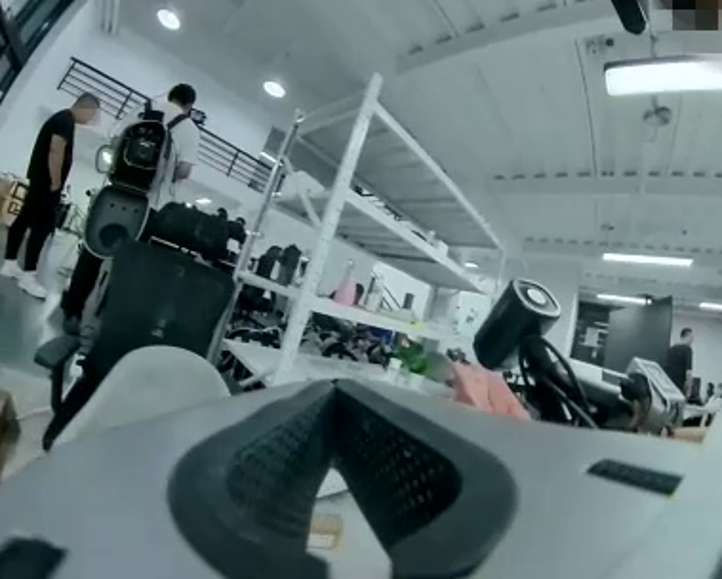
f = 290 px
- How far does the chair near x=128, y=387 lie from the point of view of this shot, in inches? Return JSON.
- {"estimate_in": 20.4}
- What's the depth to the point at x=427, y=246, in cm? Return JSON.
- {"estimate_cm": 146.0}
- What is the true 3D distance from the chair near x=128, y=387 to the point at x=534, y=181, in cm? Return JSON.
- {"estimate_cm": 357.9}
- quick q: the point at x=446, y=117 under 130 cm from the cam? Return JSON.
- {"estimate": false}
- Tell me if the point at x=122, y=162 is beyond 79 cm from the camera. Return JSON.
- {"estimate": true}
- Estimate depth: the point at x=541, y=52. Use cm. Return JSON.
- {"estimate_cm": 132.1}
